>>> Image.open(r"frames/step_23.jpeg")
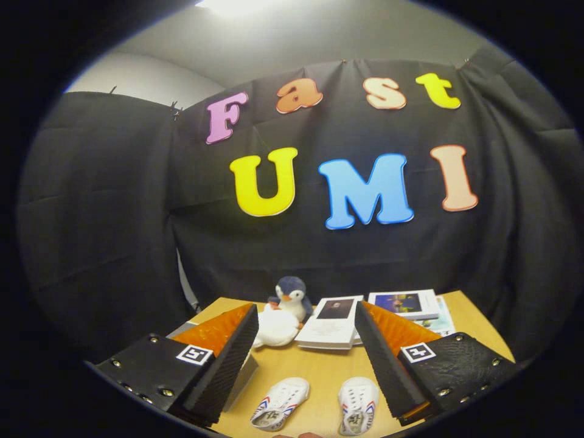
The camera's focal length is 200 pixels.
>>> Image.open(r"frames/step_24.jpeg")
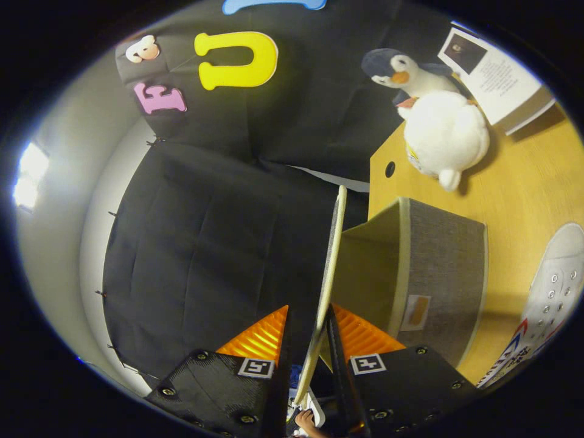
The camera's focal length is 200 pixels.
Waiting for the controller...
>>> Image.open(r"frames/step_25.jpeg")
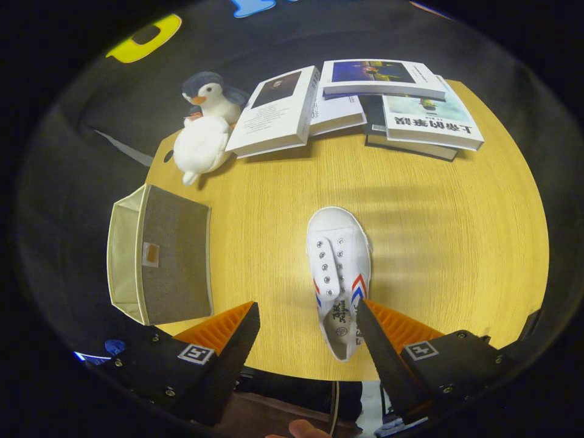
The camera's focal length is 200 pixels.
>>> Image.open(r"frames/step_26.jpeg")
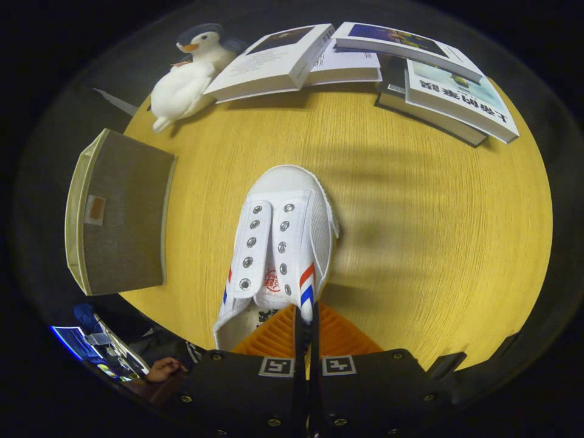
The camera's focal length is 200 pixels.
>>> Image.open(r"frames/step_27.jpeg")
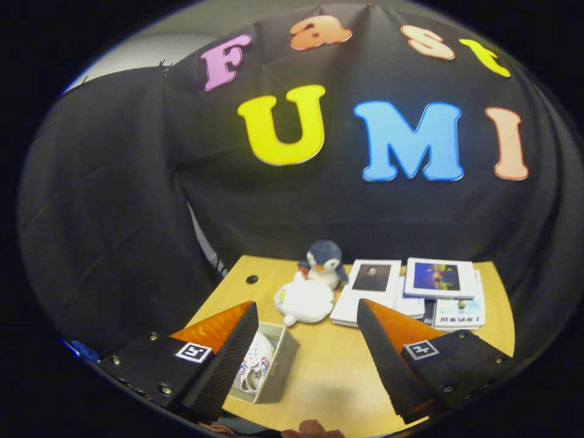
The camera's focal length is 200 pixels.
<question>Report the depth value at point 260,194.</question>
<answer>0.841 metres</answer>
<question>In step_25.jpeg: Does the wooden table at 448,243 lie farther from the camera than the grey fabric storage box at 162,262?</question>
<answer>Nope</answer>
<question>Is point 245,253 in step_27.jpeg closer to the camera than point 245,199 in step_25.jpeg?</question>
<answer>Nope</answer>
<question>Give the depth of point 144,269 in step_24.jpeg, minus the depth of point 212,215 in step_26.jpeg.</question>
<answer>0.668 metres</answer>
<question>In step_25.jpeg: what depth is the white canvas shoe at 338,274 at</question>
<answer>0.240 metres</answer>
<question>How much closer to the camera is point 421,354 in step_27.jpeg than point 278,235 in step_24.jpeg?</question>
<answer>0.968 metres</answer>
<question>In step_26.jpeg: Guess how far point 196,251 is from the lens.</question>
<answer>0.293 metres</answer>
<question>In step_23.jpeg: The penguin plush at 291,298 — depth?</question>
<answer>0.600 metres</answer>
